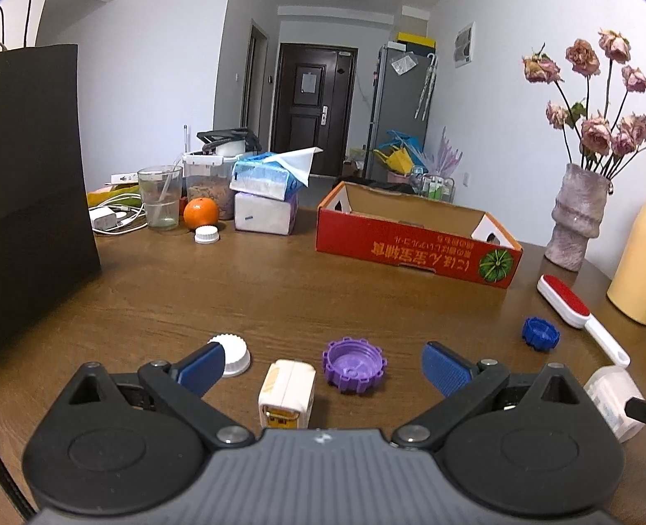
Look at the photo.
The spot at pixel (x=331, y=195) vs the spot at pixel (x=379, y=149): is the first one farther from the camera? nope
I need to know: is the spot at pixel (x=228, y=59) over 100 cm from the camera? yep
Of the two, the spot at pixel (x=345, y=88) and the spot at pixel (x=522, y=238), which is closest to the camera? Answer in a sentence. Of the spot at pixel (x=345, y=88) and the spot at pixel (x=522, y=238), the shallower in depth is the spot at pixel (x=522, y=238).
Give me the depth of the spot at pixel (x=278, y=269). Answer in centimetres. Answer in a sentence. Seen from the camera, the spot at pixel (x=278, y=269) lies at a depth of 43 cm.
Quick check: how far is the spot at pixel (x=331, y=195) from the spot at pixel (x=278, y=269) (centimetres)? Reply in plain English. Straight-line distance, the spot at pixel (x=331, y=195) to the spot at pixel (x=278, y=269): 18 cm.
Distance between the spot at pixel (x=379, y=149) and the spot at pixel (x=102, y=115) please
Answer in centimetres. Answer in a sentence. The segment joining the spot at pixel (x=379, y=149) and the spot at pixel (x=102, y=115) has a length of 291 cm.
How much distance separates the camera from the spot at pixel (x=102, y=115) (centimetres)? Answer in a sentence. The spot at pixel (x=102, y=115) lies at roughly 234 cm from the camera.
